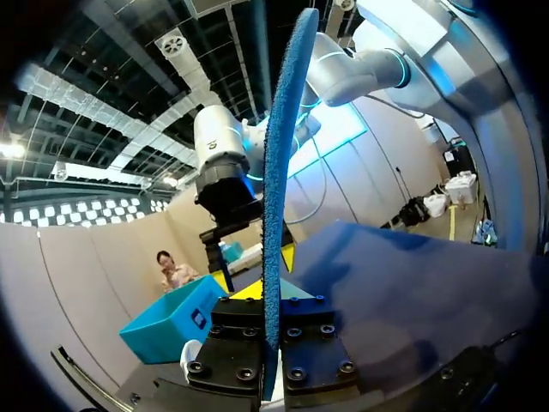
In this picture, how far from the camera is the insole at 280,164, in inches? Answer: 2.3
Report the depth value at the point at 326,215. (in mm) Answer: 2154
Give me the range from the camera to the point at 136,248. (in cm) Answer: 184.2
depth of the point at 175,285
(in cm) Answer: 164.1
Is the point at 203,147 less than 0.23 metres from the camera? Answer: No.
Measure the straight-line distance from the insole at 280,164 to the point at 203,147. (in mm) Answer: 284
